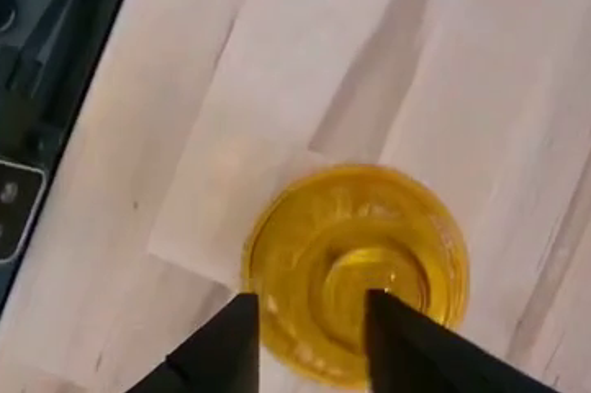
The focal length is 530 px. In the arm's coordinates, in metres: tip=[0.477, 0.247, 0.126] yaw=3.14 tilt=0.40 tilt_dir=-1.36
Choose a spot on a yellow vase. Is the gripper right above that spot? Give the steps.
Yellow vase: at (357, 233)
Spot straight below the gripper: (315, 308)
Error right in the picture ≈ 0.009 m
Error up in the picture ≈ 0.016 m
Picture right, in the arm's axes = (cos(yaw), sin(yaw)) = (cos(3.14), sin(3.14)) = (-1.000, 0.002)
Picture up, in the arm's axes = (-sin(yaw), cos(yaw)) = (-0.002, -1.000)
Move = error right * picture right + error up * picture up = 0.009 * (-1.000, 0.002) + 0.016 * (-0.002, -1.000) = (-0.009, -0.016) m
Target = tip + move = (0.477, 0.247) + (-0.009, -0.016) = (0.468, 0.231) m
Length of the move = sqrt((-0.009)^2 + (-0.016)^2) = 0.018 m
Lined up (within 0.02 m)? 0.018 < 0.02, so yes
